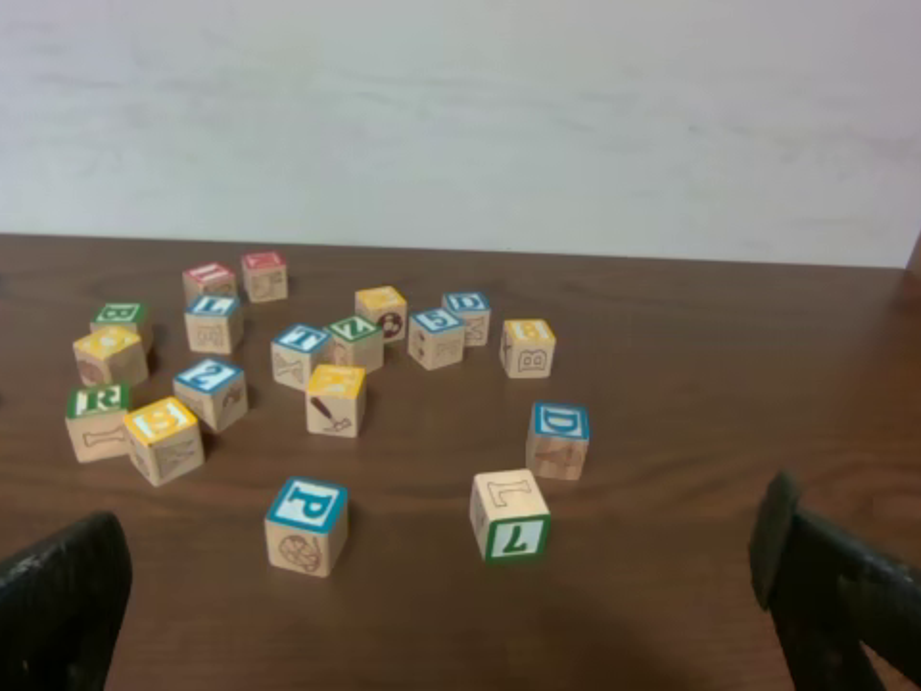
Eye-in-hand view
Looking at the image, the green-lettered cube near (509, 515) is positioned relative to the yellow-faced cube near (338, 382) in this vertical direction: down.
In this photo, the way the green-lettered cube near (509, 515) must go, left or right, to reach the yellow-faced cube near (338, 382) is left.
